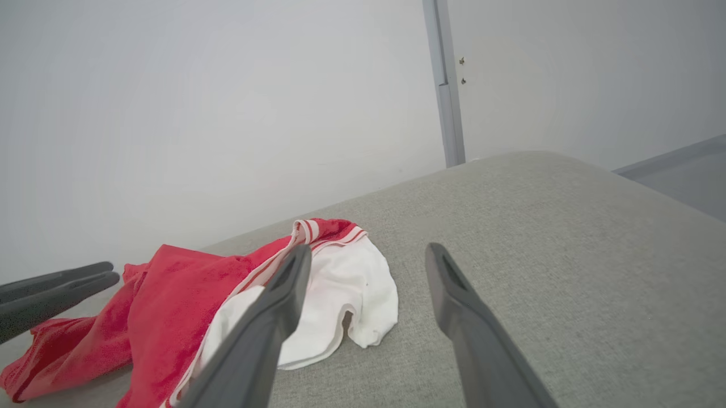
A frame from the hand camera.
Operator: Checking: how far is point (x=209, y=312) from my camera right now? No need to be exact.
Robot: 225 millimeters.
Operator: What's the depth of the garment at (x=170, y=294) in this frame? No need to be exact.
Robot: 230 millimeters.
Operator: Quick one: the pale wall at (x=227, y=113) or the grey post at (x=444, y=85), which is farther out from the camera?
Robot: The grey post.
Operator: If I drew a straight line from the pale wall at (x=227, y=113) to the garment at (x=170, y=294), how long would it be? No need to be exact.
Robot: 377 millimeters.
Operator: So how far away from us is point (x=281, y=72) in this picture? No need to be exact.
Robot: 497 millimeters.
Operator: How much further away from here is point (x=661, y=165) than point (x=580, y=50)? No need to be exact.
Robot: 203 millimeters.
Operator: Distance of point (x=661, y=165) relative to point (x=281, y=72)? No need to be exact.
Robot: 1117 millimeters.
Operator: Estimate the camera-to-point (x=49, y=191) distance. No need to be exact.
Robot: 504 millimeters.
